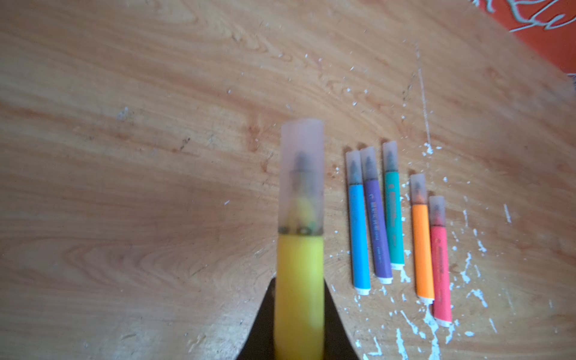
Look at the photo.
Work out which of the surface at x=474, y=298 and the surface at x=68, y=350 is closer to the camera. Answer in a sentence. Of the surface at x=474, y=298 and the surface at x=68, y=350, the lower depth value goes to the surface at x=68, y=350.
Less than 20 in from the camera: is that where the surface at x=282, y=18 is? Yes.
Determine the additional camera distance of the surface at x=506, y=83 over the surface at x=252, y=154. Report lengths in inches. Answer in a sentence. The surface at x=506, y=83 is farther from the camera than the surface at x=252, y=154 by 8.3 in.
